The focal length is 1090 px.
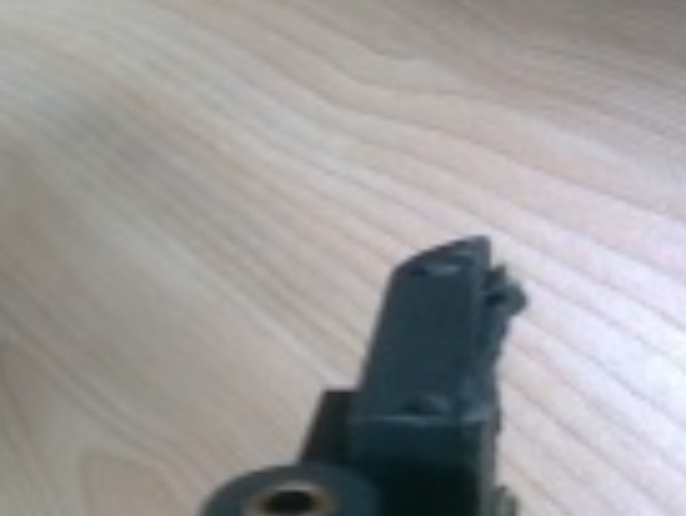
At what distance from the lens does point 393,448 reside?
3.00 inches

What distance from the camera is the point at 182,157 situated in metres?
0.321

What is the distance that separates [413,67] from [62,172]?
122mm

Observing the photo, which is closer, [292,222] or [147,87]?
[292,222]

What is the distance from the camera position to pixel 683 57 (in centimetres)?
23.9

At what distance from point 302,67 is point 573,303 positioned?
0.127 metres

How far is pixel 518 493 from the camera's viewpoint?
20.4 centimetres

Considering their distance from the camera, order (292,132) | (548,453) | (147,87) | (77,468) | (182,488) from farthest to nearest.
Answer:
(147,87)
(292,132)
(77,468)
(182,488)
(548,453)

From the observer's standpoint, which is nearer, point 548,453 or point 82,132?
point 548,453

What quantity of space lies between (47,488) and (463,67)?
145 mm

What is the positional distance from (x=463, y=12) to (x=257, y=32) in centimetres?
7.3

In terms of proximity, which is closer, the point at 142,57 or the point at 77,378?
the point at 77,378

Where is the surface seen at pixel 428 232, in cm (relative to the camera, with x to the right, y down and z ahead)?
(2.0, -0.6, 25.3)

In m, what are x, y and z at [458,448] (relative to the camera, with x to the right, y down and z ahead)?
(0.008, 0.013, 0.075)

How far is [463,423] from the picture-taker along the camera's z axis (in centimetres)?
7.6

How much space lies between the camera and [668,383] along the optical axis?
19.8 cm

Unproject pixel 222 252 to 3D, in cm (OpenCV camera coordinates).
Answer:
(-2.9, -0.1, 28.9)

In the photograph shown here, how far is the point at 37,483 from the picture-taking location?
0.280m

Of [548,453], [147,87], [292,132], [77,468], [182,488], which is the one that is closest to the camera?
[548,453]

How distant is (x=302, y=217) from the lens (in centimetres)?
27.9

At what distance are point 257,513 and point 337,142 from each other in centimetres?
22.0

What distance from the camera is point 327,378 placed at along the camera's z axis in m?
0.246

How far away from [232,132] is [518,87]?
90 millimetres
